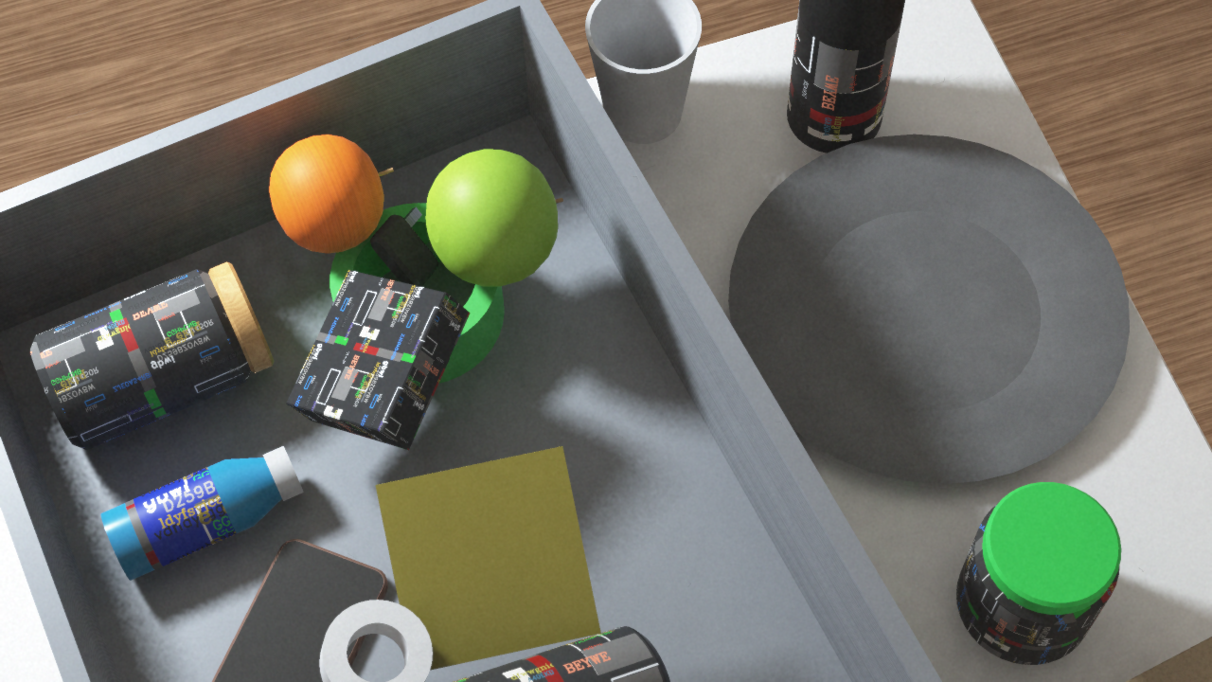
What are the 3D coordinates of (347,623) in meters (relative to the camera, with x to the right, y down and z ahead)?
(-0.135, 0.147, 0.973)

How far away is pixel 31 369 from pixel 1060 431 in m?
0.634

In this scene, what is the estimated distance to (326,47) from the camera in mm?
2124

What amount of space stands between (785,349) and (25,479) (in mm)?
455

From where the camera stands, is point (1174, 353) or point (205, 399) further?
point (1174, 353)

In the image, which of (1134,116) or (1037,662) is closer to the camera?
(1037,662)

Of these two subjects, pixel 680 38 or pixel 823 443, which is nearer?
pixel 823 443

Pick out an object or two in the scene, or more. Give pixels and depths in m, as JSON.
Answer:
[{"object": "box", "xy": [379, 358], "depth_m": 1.067}]

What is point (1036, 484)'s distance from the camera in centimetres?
102.1

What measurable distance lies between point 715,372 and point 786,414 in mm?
85

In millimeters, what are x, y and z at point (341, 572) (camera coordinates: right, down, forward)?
(-155, 135, 1093)

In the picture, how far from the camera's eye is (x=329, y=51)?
2.122m

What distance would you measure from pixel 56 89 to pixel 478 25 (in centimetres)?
110.4

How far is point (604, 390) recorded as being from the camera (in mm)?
1154

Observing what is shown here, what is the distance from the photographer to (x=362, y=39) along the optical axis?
6.984ft

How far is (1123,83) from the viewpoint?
208.0cm

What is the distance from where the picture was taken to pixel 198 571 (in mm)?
1104

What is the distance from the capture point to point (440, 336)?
3.509 feet
